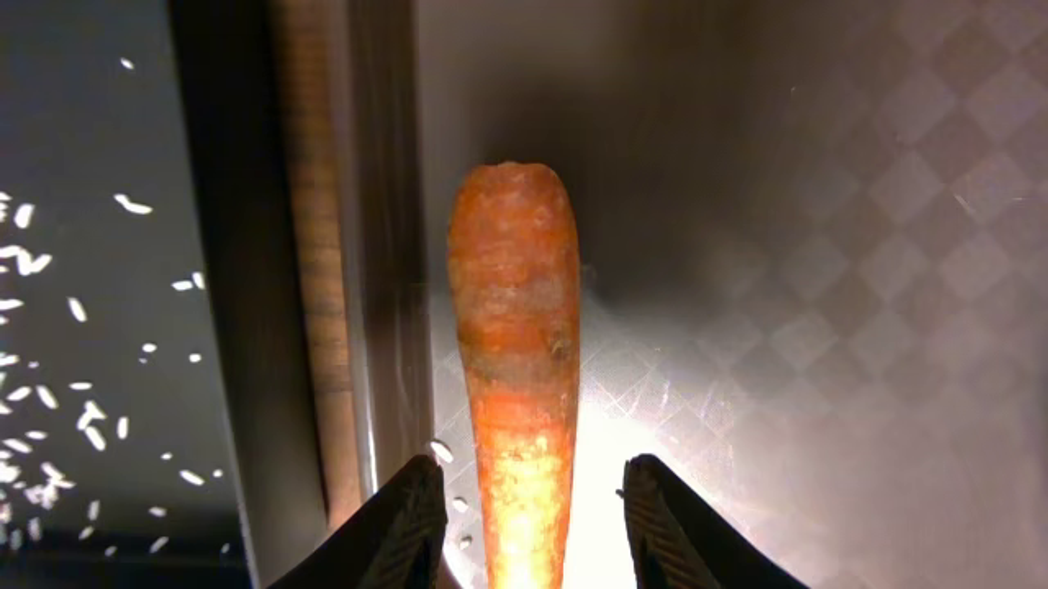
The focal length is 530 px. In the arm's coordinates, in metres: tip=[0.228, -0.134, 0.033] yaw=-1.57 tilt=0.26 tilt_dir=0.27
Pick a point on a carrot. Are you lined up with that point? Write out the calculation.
Carrot: pixel (511, 236)
Going straight down, the gripper lands at: (528, 447)
Error right in the picture ≈ -0.003 m
Error up in the picture ≈ 0.043 m
Picture right, in the arm's axes = (cos(yaw), sin(yaw)) = (cos(-1.57), sin(-1.57)) = (0.001, -1.000)
Picture up, in the arm's axes = (-sin(yaw), cos(yaw)) = (1.000, 0.001)
Move = error right * picture right + error up * picture up = -0.003 * (0.001, -1.000) + 0.043 * (1.000, 0.001) = (0.043, 0.003) m
New position = tip + move = (0.228, -0.134) + (0.043, 0.003) = (0.271, -0.131) m
Distance to move = sqrt(0.043^2 + 0.003^2) = 0.043 m
Lined up (within 0.02 m)? 0.043 >= 0.02, so no
